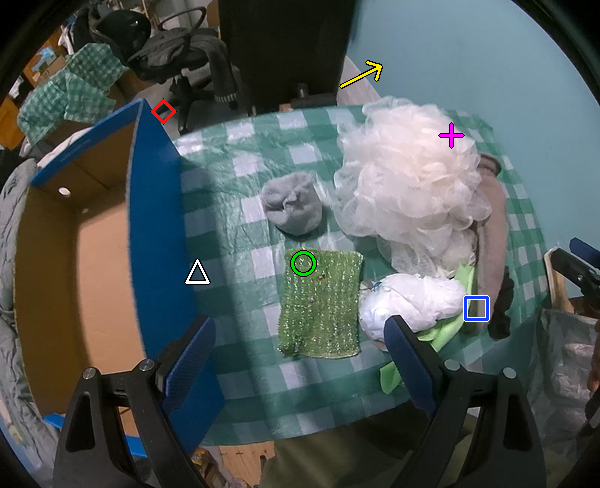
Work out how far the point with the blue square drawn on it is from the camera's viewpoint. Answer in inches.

roughly 5.8 in

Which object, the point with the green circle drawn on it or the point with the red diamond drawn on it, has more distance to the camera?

the point with the red diamond drawn on it

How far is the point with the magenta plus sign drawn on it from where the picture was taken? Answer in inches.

roughly 5.7 in

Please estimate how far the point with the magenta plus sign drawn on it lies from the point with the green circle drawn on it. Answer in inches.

roughly 7.1 in

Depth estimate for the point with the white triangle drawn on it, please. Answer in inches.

roughly 8.8 in

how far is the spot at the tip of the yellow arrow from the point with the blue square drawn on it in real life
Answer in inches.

roughly 32.7 in

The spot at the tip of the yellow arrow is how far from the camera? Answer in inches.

roughly 22.4 in

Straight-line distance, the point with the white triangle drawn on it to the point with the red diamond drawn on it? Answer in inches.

roughly 55.4 in

